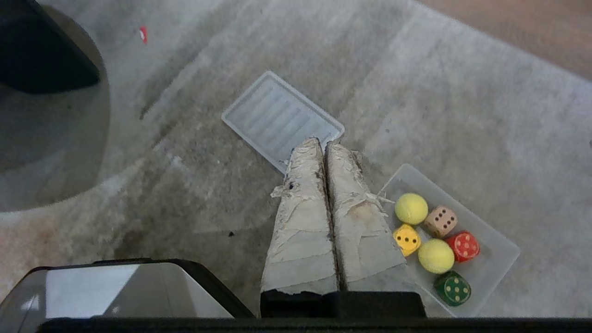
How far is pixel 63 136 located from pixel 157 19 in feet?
1.409

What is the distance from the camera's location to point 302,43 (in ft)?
2.653

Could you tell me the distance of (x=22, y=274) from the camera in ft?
2.295

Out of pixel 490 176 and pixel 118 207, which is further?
pixel 118 207

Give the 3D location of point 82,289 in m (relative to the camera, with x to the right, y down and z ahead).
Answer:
(-0.310, 0.176, 0.427)

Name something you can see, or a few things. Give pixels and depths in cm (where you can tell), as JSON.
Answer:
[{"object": "clear box", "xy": [497, 251]}, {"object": "yellow die", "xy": [407, 240], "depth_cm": 58.4}, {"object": "dark green die", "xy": [452, 288], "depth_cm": 54.9}, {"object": "tan die", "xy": [440, 221], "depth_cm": 58.7}, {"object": "red die", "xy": [464, 246], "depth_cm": 56.9}]

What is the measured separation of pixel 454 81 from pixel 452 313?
20.82 inches

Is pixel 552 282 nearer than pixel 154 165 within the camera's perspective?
Yes

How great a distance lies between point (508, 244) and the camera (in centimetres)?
55.1

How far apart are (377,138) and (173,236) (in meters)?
0.530

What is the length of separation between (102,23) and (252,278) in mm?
890

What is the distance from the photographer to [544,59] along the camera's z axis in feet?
2.384

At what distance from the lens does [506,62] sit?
2.399 ft

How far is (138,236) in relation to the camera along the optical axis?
698 mm

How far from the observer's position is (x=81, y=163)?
77.1 centimetres

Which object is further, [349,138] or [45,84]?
[45,84]

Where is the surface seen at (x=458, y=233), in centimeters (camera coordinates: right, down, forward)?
(32.2, 13.0, 58.9)

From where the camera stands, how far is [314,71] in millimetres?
779
